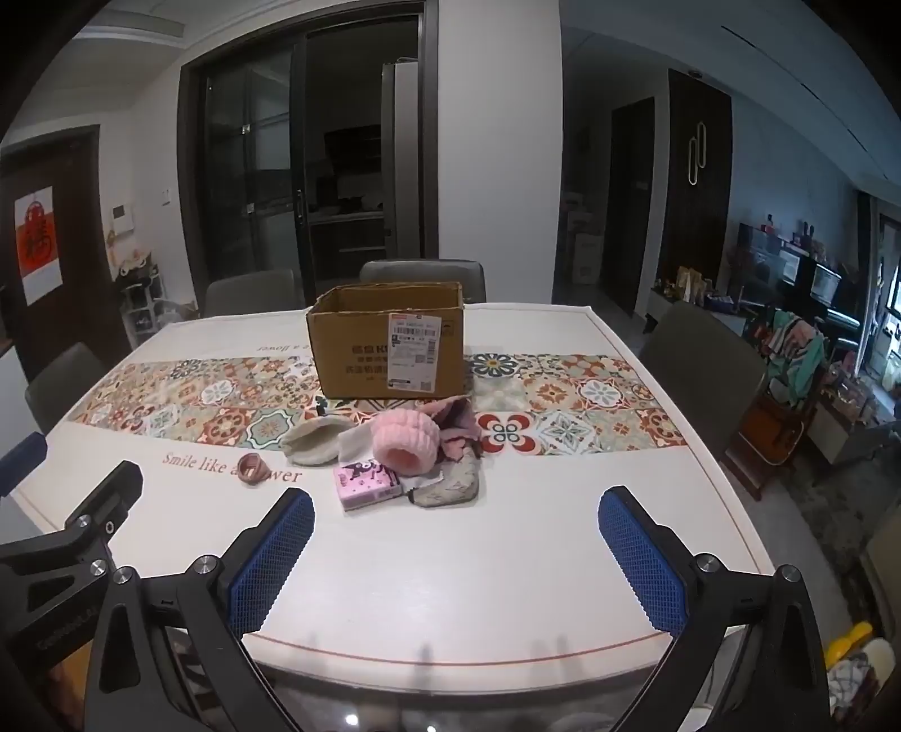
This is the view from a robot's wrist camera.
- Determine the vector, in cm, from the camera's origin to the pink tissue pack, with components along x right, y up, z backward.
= (-10.4, -10.6, -36.4)
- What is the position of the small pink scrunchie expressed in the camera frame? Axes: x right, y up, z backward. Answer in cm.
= (-5.3, -5.0, -35.8)
